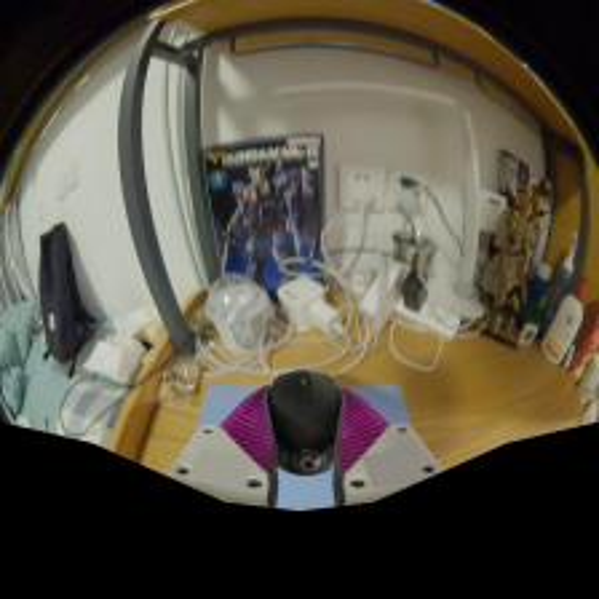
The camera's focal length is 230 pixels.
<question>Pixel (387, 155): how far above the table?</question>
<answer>approx. 10.8 inches</answer>
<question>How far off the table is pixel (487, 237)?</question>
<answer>approx. 5.2 inches</answer>
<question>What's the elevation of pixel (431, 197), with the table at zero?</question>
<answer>approx. 7.9 inches</answer>
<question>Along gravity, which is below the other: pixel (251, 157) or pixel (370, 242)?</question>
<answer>pixel (370, 242)</answer>
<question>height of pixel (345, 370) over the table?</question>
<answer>approx. 0.0 inches</answer>
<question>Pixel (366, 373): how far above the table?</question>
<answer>approx. 0.0 inches</answer>
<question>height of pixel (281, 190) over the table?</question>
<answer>approx. 8.5 inches</answer>
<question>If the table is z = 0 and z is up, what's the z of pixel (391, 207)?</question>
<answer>approx. 6.8 inches</answer>
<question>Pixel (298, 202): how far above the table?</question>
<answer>approx. 7.7 inches</answer>
